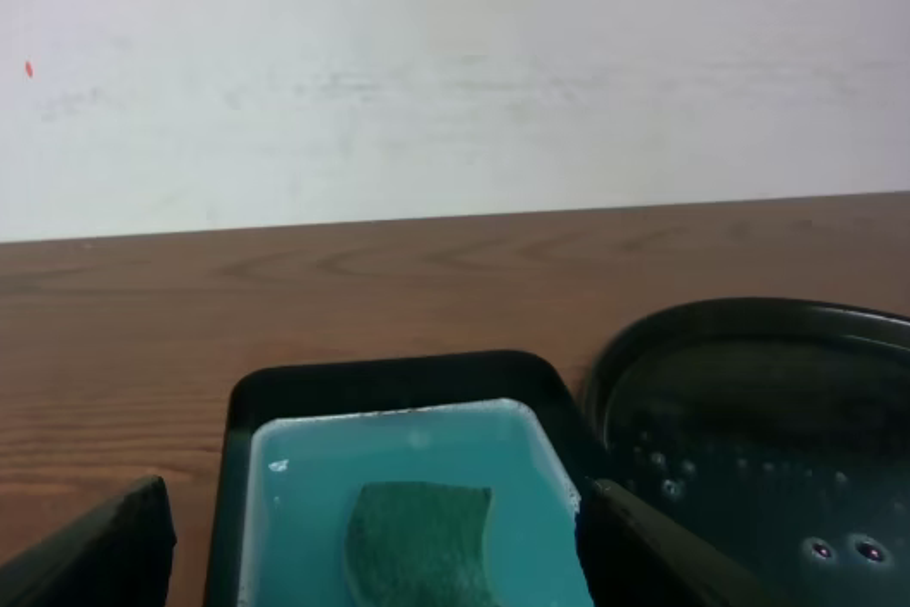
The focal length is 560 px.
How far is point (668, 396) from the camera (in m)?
0.361
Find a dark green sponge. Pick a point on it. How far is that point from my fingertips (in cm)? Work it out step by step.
Where the fingertips would meet: pixel (370, 508), depth ≈ 9.5 cm
Dark green sponge: pixel (415, 564), depth ≈ 23.2 cm
Forward = object depth − fingertip depth = 23.2 − 9.5 = 13.7 cm
Right of the fingertips ≈ 1.7 cm
Down from the fingertips ≈ 7.2 cm
Total distance = √(forward² + right² + down²) = √(13.7² + 1.7² + 7.2²) = 15.6 cm
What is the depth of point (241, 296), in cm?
47.7
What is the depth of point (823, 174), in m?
0.688
